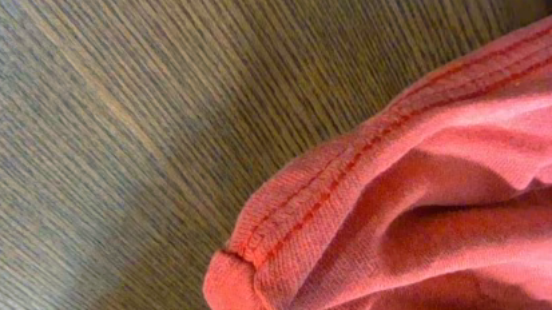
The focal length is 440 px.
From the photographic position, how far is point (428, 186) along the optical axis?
12.6 centimetres

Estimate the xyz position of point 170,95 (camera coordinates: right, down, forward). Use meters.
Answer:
(-0.028, -0.016, 0.115)

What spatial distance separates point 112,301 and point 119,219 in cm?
3.2

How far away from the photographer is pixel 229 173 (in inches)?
4.95

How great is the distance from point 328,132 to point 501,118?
0.154 feet

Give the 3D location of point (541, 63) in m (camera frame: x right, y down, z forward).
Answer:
(0.070, -0.024, 0.119)

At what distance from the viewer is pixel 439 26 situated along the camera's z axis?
0.12 metres

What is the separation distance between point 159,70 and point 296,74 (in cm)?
3.6

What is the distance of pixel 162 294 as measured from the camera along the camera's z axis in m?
0.14

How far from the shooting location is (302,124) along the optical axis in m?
0.12

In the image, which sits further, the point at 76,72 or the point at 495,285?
the point at 495,285

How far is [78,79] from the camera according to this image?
110 millimetres

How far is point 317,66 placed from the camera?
118 millimetres

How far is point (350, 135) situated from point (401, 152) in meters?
0.01

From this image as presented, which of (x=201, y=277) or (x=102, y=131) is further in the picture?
(x=201, y=277)

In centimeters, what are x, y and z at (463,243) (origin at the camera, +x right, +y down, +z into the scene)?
(5.5, 2.7, 13.0)

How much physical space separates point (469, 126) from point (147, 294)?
11.0cm

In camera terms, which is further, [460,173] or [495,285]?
[495,285]

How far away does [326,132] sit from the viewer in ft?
0.41

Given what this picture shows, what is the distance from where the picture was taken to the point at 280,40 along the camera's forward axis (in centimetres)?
11.4
